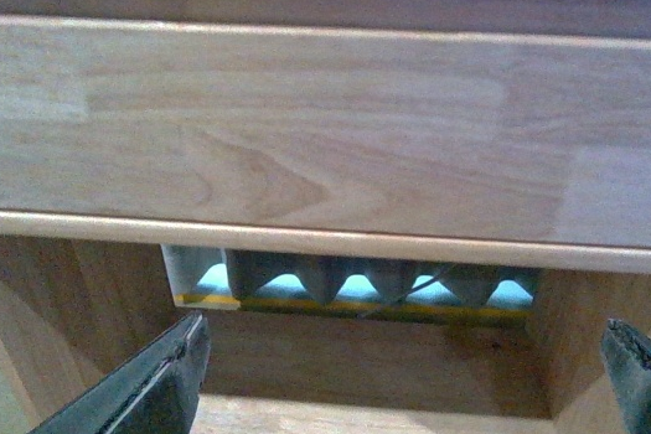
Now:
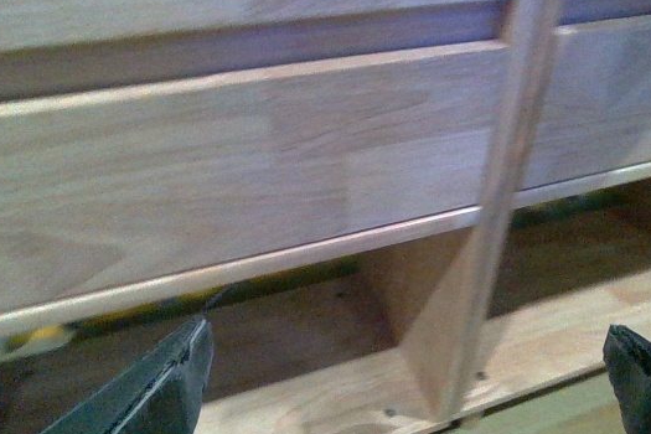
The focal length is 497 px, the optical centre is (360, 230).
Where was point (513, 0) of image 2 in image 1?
out of view
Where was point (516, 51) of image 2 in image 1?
out of view
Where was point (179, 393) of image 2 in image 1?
on the gripper
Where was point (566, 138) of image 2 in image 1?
out of view
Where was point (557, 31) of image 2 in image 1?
out of view
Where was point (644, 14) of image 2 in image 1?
out of view
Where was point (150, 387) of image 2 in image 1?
on the gripper
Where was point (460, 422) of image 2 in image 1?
out of view
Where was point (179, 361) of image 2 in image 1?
on the gripper
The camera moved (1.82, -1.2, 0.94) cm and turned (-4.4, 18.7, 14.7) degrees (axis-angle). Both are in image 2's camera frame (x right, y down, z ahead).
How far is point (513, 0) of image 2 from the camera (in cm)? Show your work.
Same point in image 1: out of view, so can't triangulate
Depth: about 31.2 cm
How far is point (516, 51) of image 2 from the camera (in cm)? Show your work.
Same point in image 1: out of view, so can't triangulate
Depth: about 33.4 cm
